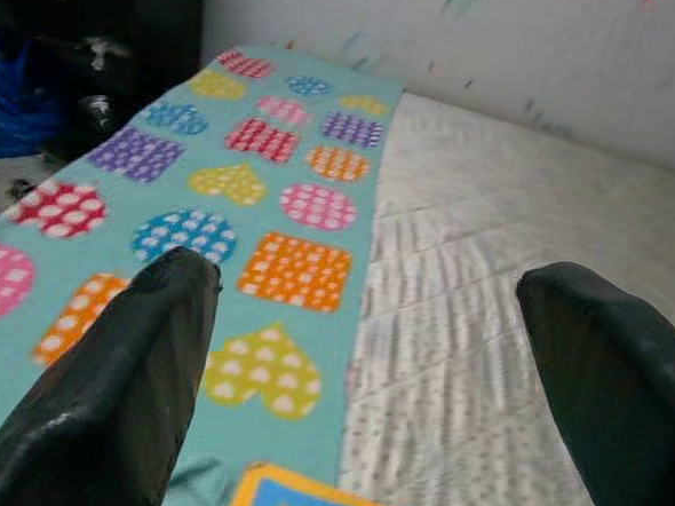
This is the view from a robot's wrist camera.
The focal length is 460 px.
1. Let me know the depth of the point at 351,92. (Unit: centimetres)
Approximately 118.9 centimetres
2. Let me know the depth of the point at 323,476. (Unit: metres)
Approximately 0.420 metres
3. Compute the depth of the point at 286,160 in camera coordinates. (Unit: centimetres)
Approximately 85.6 centimetres
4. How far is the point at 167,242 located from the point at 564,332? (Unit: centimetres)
Approximately 59.5 centimetres
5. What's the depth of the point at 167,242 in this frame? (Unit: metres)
Approximately 0.617 metres
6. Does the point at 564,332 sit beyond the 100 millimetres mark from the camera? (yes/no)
No
